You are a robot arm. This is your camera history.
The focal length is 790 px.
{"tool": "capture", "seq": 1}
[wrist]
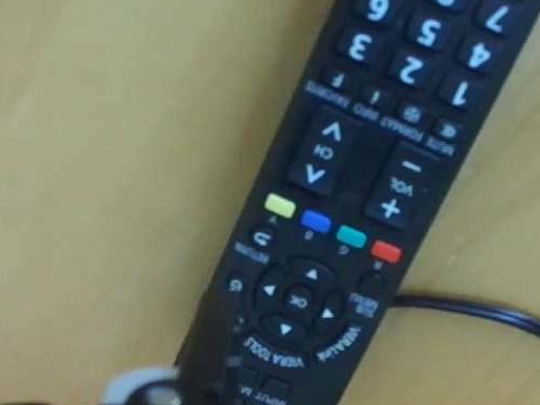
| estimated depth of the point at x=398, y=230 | 0.216 m |
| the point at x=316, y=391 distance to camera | 0.231 m |
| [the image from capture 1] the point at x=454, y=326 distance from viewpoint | 0.256 m |
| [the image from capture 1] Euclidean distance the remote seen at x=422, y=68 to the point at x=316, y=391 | 0.098 m |
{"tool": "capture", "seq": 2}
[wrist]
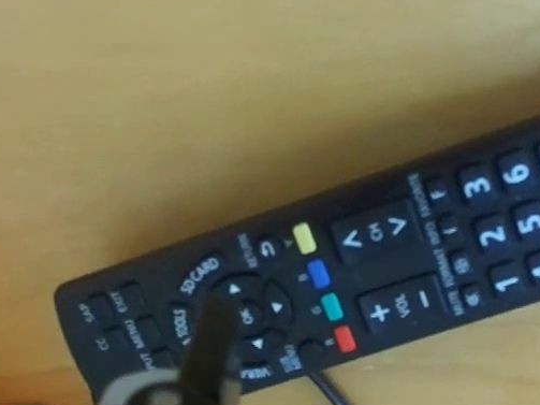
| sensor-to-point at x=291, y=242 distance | 0.213 m |
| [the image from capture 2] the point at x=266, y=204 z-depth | 0.241 m |
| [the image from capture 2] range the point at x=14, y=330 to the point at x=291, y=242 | 0.109 m |
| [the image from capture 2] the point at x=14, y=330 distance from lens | 0.265 m |
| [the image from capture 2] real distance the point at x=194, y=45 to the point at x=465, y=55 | 0.076 m |
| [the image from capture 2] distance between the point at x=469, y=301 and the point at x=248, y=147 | 0.078 m |
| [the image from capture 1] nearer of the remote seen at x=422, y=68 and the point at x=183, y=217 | The remote seen at x=422, y=68 |
